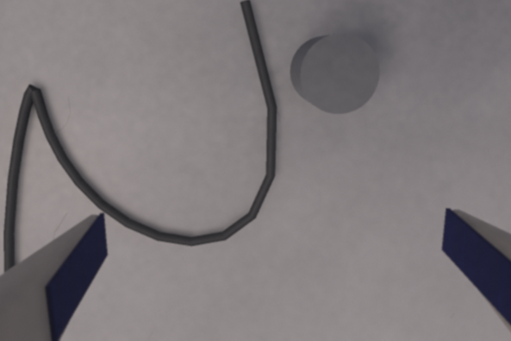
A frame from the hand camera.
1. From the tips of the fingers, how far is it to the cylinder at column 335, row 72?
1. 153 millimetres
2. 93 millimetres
2
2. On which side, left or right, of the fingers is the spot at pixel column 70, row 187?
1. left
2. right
1
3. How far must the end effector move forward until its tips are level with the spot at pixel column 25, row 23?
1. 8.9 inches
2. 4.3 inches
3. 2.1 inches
2
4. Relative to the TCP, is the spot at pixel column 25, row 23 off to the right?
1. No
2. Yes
1
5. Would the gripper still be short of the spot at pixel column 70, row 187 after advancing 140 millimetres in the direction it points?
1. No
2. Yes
1
